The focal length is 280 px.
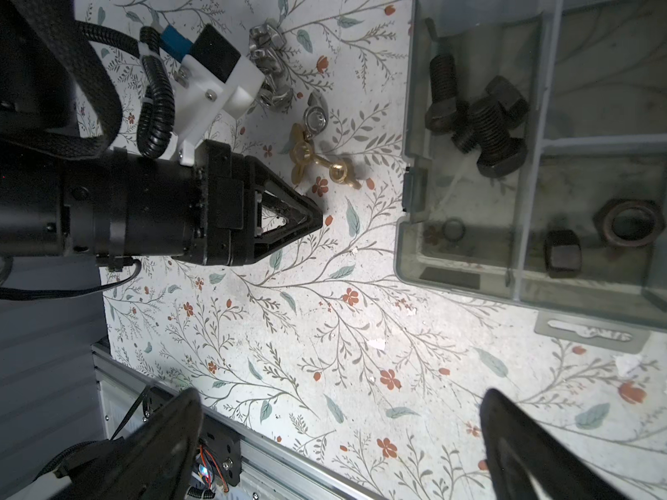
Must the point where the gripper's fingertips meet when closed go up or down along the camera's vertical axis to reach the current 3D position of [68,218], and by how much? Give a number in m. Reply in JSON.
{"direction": "up", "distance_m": 0.063}

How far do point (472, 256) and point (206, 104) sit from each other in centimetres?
20.7

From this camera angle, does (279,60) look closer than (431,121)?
No

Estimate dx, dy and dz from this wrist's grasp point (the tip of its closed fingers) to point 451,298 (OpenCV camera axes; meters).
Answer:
(0.086, -0.015, 0.112)

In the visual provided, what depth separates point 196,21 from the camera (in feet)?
0.967

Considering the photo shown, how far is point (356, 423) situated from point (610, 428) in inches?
7.36

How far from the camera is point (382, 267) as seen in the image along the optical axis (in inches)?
9.12

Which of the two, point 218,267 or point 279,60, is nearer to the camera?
point 279,60

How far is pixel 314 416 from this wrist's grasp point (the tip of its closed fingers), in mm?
230

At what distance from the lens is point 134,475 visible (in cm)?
6.3

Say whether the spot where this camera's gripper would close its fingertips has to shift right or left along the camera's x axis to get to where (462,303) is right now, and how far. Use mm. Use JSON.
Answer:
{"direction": "right", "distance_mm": 92}

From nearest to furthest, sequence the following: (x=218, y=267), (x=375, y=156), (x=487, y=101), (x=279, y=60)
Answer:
(x=487, y=101) → (x=375, y=156) → (x=279, y=60) → (x=218, y=267)

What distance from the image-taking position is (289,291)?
28.6cm

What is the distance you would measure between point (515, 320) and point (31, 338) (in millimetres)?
714

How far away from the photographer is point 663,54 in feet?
0.444

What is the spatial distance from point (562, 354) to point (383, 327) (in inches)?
4.82

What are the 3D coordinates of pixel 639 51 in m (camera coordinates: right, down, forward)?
(0.160, -0.097, 0.139)

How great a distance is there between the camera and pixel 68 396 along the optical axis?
548 mm

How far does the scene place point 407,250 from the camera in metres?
0.184

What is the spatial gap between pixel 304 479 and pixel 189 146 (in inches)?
13.17

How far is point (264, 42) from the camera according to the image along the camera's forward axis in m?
0.247

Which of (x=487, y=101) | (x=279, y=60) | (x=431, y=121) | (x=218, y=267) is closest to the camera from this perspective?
(x=487, y=101)

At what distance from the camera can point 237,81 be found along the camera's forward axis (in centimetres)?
19.4

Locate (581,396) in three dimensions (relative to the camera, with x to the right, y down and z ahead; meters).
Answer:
(0.158, 0.087, 0.176)

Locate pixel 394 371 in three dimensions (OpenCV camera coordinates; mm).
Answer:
(52, 97, 241)

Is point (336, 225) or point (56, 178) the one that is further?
point (336, 225)

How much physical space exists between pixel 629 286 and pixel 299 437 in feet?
1.015
